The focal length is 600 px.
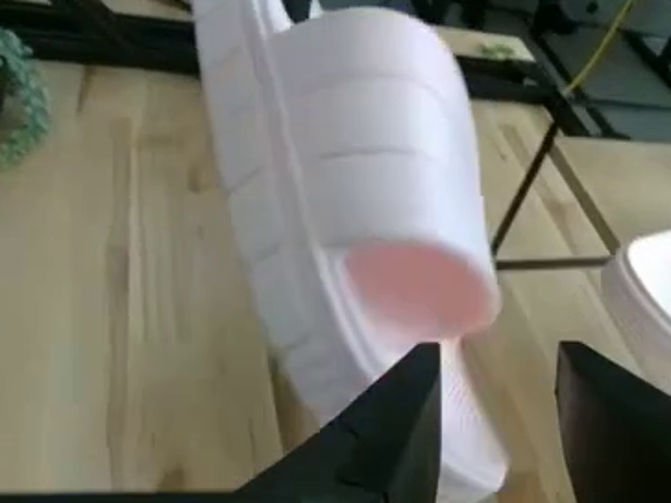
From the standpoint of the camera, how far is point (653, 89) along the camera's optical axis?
2.926m

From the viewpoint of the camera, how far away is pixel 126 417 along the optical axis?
0.394 meters

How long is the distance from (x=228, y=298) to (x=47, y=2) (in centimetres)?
40.0

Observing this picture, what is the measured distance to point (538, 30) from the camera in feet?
10.256

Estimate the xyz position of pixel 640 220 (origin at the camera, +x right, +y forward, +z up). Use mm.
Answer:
(209, 383, 21)

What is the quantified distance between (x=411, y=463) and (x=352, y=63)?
0.113 m

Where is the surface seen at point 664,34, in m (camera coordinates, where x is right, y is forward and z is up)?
(1.998, 3.379, 1.339)

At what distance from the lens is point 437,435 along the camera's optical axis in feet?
0.294

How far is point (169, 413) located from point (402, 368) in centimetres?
33.8

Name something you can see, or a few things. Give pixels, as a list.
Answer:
- slide (383, 282)

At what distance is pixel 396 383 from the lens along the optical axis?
0.085m

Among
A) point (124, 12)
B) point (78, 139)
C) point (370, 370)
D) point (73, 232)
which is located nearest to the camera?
point (370, 370)

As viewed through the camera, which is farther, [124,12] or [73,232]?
[124,12]

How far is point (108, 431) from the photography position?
38.7 cm

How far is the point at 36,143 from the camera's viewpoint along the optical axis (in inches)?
21.64

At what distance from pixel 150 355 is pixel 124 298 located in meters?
0.053

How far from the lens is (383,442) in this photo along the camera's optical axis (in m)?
0.068

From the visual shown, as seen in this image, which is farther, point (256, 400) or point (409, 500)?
point (256, 400)
